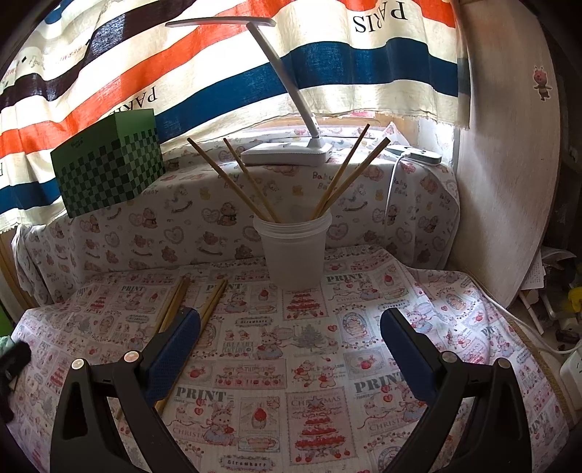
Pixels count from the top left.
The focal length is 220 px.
Is the distance from the camera to the surface at (440, 183) smaller than the distance from the camera to the translucent plastic cup at (294, 251)?
A: No B: Yes
A

Is the distance from the camera to the surface at (287, 135) smaller than the distance from the camera to the green checkered box at (109, 167)?
A: Yes B: No
B

Tell me the distance from the viewpoint to the white desk lamp at (287, 155).
A: 17.2cm B: 28.7cm C: 10.3cm D: 6.2cm
B

Distance of the surface at (328, 64) from the lens?
A: 11.0cm B: 5.7cm C: 21.2cm D: 40.9cm
C

Range to the surface at (234, 318)?
A: 7.3cm B: 13.7cm C: 25.9cm D: 3.9cm
C

Depth of the surface at (249, 185) from the viewer?
A: 29.8cm B: 44.8cm
A

